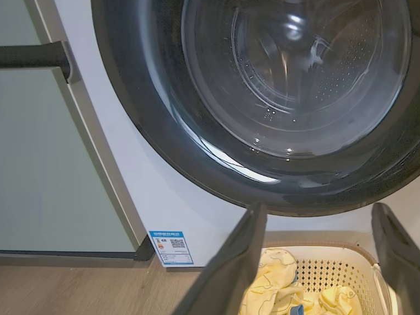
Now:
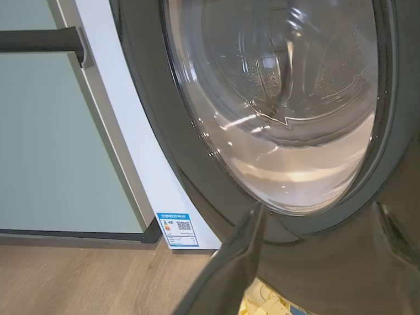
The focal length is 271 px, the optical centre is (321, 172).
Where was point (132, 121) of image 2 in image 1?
[121, 137]
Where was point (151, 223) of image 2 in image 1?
[143, 241]
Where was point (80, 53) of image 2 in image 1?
[66, 69]
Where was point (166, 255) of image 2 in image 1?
[159, 273]
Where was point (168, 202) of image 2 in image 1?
[161, 220]
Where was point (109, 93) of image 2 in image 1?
[97, 109]
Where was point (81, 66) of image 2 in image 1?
[68, 82]
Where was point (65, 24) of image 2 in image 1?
[49, 39]
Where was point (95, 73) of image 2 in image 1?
[82, 89]
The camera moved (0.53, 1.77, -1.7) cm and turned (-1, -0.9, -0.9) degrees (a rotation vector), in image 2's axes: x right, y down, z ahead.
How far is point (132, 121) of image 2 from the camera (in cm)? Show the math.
In image 1: (121, 137)
Lens distortion: too large to triangulate
Estimated depth ~ 42.6 cm
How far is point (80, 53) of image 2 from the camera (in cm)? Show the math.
In image 1: (66, 69)
Lens distortion: too large to triangulate
Estimated depth ~ 36.7 cm
